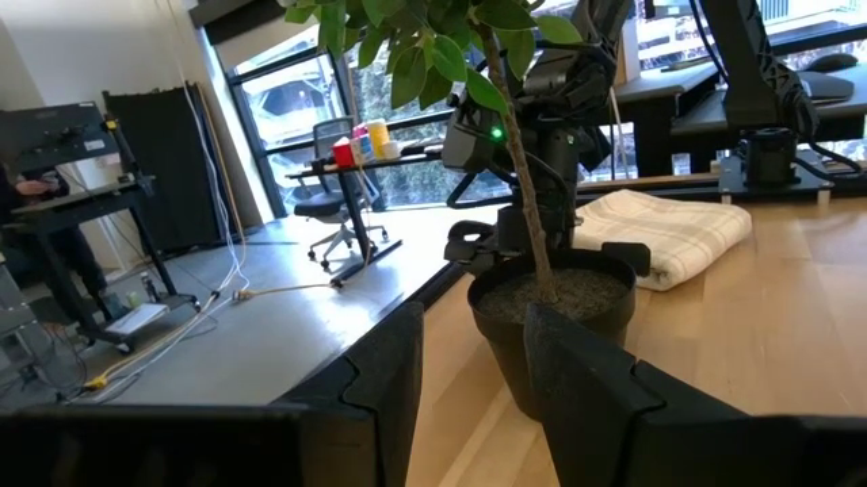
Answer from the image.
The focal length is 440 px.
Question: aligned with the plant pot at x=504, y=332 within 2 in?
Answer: No

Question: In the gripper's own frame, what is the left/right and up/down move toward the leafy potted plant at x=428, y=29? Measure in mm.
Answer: Left 15 mm, up 83 mm

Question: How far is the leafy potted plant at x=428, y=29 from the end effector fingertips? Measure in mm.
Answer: 162 mm

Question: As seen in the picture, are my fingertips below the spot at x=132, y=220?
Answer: Yes

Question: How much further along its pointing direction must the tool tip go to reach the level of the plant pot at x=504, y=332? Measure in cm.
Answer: 15.6 cm

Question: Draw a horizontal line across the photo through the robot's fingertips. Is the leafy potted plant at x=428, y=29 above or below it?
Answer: Above

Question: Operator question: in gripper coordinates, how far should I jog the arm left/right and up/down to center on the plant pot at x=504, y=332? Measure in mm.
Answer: Right 33 mm, down 95 mm

